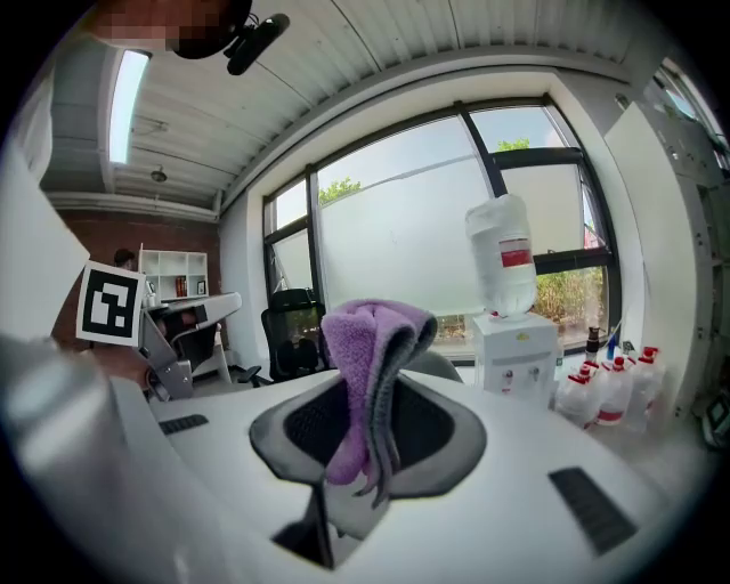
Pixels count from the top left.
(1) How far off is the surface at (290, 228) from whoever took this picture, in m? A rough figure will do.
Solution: roughly 1.90 metres
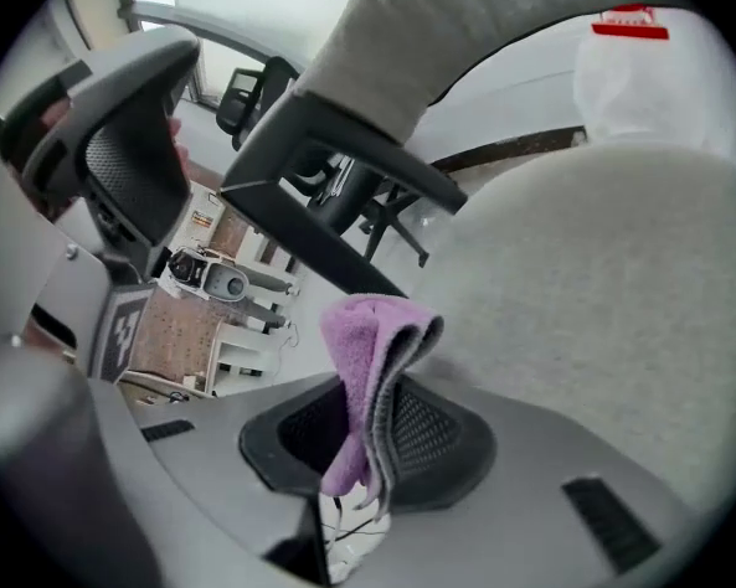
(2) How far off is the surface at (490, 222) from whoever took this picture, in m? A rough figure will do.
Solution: roughly 0.15 metres
